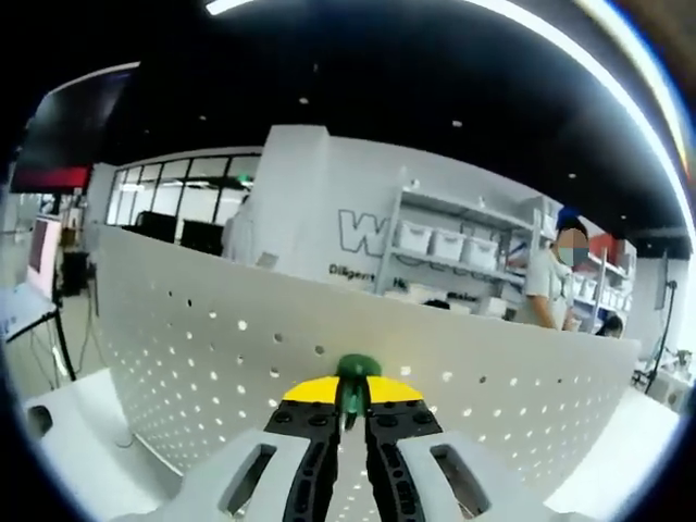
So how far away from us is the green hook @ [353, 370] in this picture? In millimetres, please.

116 millimetres

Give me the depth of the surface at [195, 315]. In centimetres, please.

13.7 centimetres

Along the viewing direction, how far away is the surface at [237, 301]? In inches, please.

5.2 inches

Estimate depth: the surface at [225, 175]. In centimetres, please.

322.7 centimetres

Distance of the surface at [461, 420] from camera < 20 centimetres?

Yes

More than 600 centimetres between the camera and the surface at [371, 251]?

No

